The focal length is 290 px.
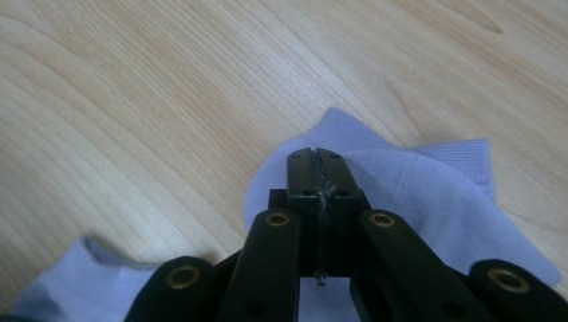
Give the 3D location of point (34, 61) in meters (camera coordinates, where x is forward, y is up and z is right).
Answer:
(0.152, 0.053, -0.131)

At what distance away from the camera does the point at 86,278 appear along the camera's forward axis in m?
0.12

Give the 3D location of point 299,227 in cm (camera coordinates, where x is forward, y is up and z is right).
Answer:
(7.0, -1.6, 0.4)

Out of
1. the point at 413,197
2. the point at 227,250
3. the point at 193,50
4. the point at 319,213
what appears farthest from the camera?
the point at 193,50

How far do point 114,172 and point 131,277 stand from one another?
0.05 meters

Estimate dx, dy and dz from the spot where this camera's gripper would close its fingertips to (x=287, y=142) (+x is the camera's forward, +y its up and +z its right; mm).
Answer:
(22, 17, -7)

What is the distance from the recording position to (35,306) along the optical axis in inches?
4.68

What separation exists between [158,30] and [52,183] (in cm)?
9.2

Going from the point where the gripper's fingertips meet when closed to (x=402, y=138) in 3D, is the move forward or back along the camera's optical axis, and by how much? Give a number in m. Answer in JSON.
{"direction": "forward", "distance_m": 0.020}

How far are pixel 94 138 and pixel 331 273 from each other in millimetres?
128

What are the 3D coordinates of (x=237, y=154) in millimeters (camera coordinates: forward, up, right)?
(135, 3, -21)

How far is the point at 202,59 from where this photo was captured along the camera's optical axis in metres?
0.15

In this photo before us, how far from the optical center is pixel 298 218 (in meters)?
0.07

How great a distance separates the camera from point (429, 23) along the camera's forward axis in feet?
0.47

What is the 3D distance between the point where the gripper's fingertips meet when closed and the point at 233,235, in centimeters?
4.2

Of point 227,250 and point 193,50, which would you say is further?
point 193,50

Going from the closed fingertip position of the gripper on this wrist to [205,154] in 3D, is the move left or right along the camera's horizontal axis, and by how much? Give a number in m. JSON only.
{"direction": "left", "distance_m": 0.045}

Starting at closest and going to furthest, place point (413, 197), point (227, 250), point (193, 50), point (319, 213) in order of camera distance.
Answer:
point (319, 213)
point (413, 197)
point (227, 250)
point (193, 50)

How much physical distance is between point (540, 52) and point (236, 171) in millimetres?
155

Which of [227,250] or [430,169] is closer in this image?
[430,169]

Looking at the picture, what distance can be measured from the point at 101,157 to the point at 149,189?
0.03 m

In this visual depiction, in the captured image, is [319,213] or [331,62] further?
[331,62]

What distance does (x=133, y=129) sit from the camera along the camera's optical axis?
0.462 feet

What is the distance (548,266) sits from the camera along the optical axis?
9.6 centimetres

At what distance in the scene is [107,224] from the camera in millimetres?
131

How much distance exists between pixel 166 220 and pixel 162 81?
0.07m

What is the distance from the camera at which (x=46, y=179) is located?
138mm
